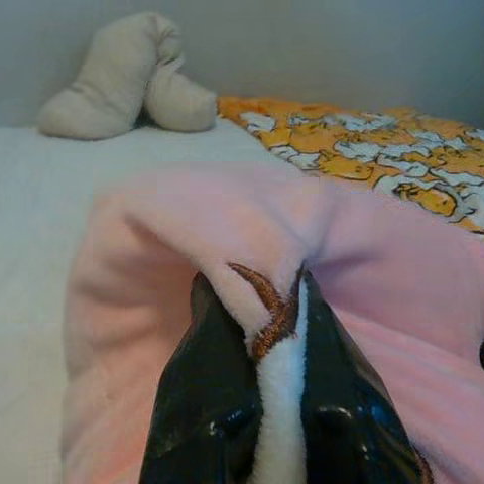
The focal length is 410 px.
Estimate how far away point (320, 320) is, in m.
0.07
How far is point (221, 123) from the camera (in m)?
1.15
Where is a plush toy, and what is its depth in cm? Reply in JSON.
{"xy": [128, 73], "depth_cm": 98.0}
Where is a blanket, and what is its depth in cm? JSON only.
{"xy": [415, 287], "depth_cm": 11.7}
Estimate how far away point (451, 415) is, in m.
0.08
